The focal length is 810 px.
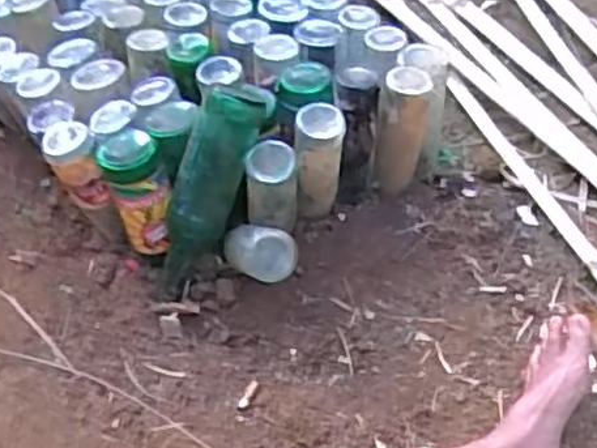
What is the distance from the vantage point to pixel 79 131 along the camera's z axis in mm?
985

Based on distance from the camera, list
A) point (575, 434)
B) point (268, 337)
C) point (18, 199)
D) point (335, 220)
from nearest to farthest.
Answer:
1. point (575, 434)
2. point (268, 337)
3. point (335, 220)
4. point (18, 199)

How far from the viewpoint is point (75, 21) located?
1199mm

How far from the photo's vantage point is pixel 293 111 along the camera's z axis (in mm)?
1037

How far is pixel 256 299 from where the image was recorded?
1023 millimetres

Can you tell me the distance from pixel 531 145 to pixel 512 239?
0.176 metres

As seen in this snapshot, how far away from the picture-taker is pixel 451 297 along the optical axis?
1036 mm

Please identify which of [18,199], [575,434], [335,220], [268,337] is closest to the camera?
[575,434]

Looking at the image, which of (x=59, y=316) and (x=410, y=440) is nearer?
(x=410, y=440)

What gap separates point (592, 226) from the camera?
1.122 meters

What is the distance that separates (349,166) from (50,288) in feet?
1.429

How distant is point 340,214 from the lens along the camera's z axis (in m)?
1.099

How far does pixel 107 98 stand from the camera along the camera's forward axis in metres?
1.067

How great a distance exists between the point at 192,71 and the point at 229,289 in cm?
29.6

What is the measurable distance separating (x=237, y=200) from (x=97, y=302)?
0.789ft

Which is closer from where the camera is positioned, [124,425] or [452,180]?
[124,425]

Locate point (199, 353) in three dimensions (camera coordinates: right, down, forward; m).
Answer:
(-0.120, 0.157, 0.983)

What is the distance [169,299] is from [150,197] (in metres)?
0.132

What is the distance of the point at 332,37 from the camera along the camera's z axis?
1.132 m

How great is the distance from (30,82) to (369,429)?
62.4 cm

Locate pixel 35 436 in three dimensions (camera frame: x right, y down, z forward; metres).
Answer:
(-0.305, 0.249, 0.953)

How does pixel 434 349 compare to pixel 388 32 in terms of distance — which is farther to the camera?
pixel 388 32

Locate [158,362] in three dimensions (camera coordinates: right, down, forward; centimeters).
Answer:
(-16.9, 16.8, 98.5)
